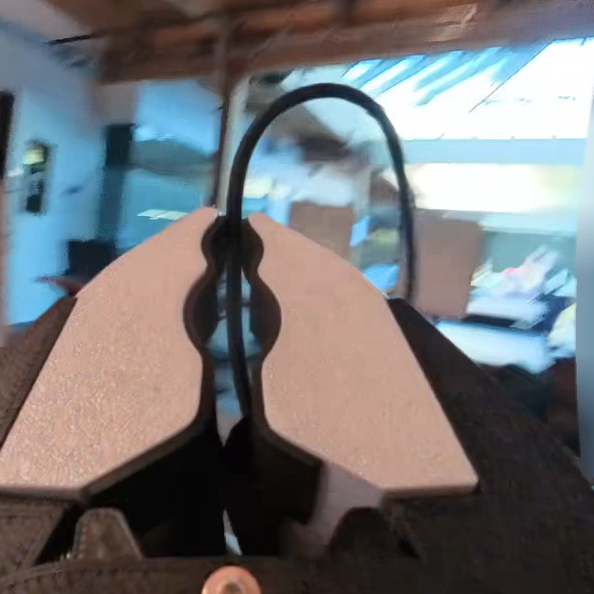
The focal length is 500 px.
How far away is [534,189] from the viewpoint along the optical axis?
17.058 ft

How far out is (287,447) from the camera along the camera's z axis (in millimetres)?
71

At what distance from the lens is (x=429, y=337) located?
9.1 cm

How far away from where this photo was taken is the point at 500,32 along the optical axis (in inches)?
158.97
